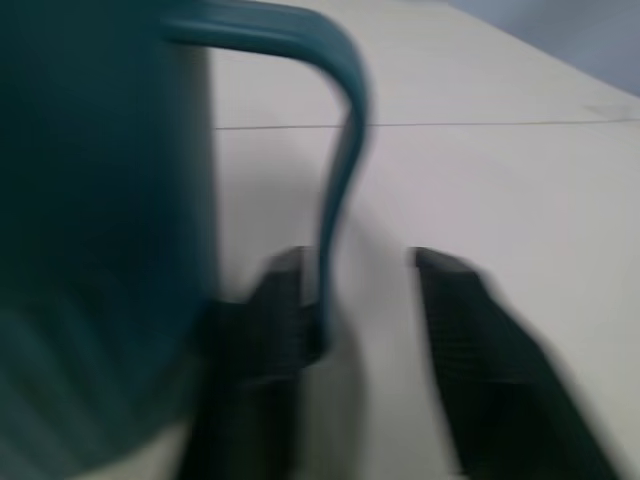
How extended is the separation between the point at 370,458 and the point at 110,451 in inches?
2.17

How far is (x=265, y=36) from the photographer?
5.4 cm

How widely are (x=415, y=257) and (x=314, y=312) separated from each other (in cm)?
2.7

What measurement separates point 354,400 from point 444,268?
4.1 cm

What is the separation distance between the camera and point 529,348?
6.5 centimetres

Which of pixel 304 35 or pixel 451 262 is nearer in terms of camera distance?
pixel 304 35

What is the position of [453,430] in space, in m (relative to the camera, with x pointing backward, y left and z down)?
(-0.071, -0.025, 0.035)

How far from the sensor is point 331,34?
0.060m

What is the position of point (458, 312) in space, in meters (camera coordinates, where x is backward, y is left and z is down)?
(-0.073, -0.027, 0.013)

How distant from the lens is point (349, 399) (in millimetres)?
99

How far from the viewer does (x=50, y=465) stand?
0.076 metres

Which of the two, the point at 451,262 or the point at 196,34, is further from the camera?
the point at 451,262

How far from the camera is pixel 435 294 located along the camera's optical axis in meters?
0.082

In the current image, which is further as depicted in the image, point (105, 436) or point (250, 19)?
point (105, 436)

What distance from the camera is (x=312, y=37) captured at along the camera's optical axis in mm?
56

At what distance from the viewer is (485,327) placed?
0.220 feet

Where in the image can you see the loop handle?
[340, 161]
